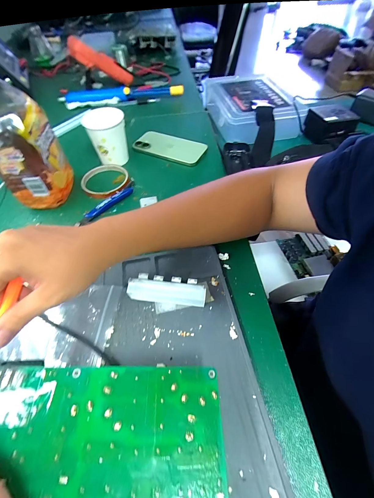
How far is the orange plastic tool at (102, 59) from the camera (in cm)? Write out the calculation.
Edges: (67, 43), (133, 81)
Real size across the line of sight ≈ 20.9 cm
Size in the image = √((133 − 67)² + (81 − 43)²) = 76 px
Focal length ≈ 240 px
Distance = focal length × real size / size in the image = 240 × 20.9 / 76 = 66.0 cm
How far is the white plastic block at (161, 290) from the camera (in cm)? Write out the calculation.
Edges: (126, 286), (206, 295)
Real size across the line of sight ≈ 9.4 cm
Size in the image = √((206 − 126)² + (295 − 286)²) = 81 px
Distance = focal length × real size / size in the image = 240 × 9.4 / 81 = 27.9 cm
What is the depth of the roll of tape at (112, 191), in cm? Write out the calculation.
Edges: (81, 181), (129, 181)
Real size across the line of sight ≈ 8.9 cm
Size in the image = 129 − 81 = 48 px
Distance = focal length × real size / size in the image = 240 × 8.9 / 48 = 44.5 cm
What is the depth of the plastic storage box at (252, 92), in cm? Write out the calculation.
Edges: (206, 110), (296, 110)
Real size across the line of sight ≈ 20.6 cm
Size in the image = 296 − 206 = 90 px
Distance = focal length × real size / size in the image = 240 × 20.6 / 90 = 54.9 cm
